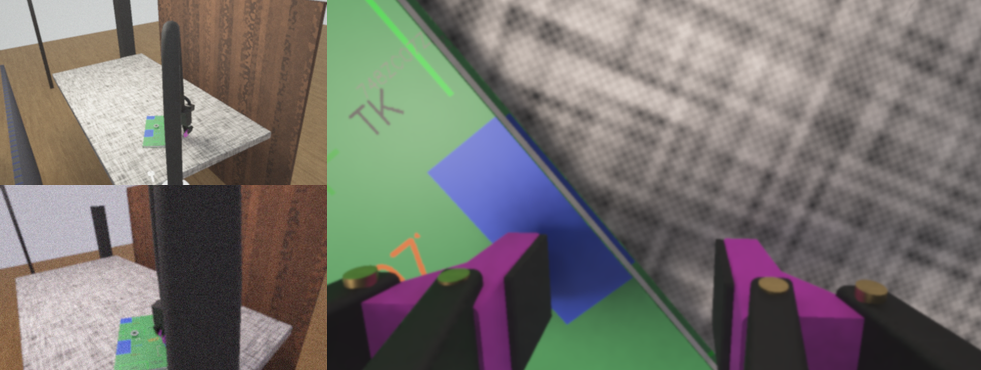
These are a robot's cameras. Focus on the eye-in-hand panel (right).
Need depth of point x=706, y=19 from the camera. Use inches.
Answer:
3.6
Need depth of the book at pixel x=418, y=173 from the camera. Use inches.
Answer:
3.7
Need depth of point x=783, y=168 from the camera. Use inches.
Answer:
4.0
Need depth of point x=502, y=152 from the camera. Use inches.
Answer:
3.6
